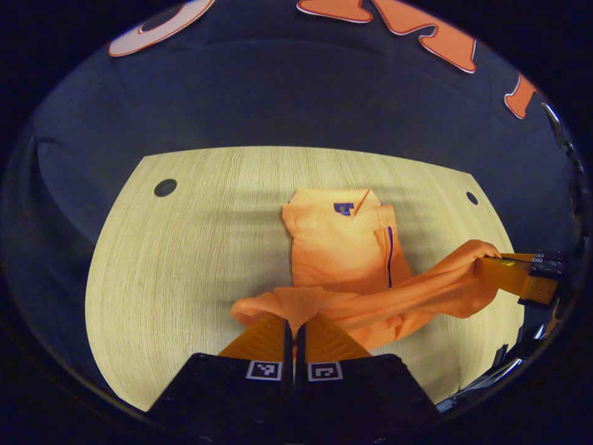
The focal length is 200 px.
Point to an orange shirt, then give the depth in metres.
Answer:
[341,247], 0.312 metres

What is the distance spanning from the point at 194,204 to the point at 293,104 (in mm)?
301

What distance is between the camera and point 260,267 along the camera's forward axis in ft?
0.962

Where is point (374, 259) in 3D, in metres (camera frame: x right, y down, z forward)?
(0.127, 0.068, 0.301)

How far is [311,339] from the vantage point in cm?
9.7

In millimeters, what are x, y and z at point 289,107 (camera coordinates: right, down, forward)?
(-14, -258, 330)

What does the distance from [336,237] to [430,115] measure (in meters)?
0.387

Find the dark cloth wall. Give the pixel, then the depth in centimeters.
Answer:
(294, 93), 29.6 centimeters

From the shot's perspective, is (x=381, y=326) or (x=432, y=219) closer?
(x=381, y=326)

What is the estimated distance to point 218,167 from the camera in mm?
417

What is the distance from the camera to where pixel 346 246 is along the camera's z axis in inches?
12.28

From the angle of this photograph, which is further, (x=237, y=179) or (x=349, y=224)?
(x=237, y=179)

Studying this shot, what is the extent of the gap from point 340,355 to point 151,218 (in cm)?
43.3

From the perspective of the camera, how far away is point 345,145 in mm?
427

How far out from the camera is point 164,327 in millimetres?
213

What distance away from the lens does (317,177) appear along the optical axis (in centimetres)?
40.6

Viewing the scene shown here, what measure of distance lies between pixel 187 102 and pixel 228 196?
0.249 m

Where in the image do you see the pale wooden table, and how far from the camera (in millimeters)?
(189, 247), 308 millimeters

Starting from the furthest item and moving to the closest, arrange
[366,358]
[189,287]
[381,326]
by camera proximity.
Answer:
1. [189,287]
2. [381,326]
3. [366,358]

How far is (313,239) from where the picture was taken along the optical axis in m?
0.318
